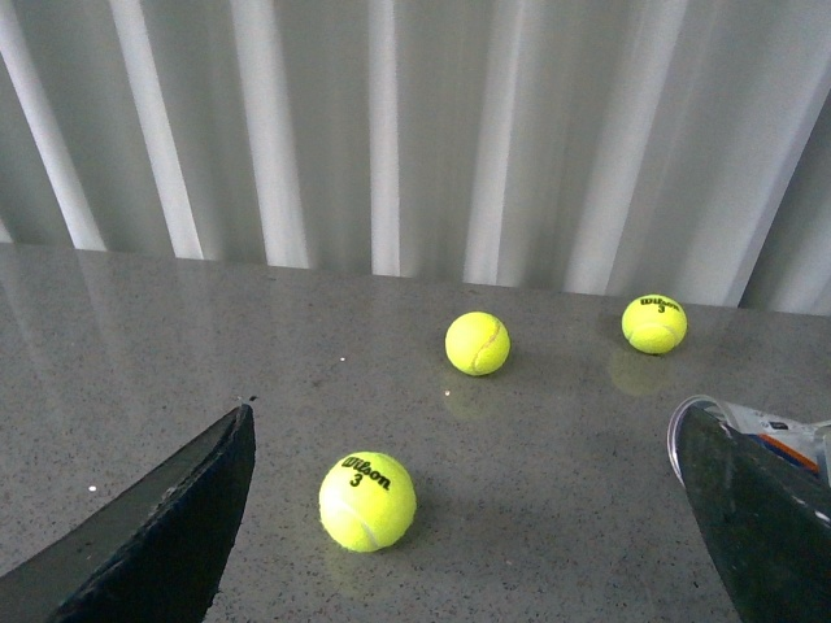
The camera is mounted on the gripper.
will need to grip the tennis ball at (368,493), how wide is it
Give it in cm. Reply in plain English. Edge to edge, the tennis ball at (368,493) spans 6.6 centimeters.
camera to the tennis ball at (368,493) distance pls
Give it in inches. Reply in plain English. The distance from the camera to the tennis ball at (368,493) is 13.7 inches.
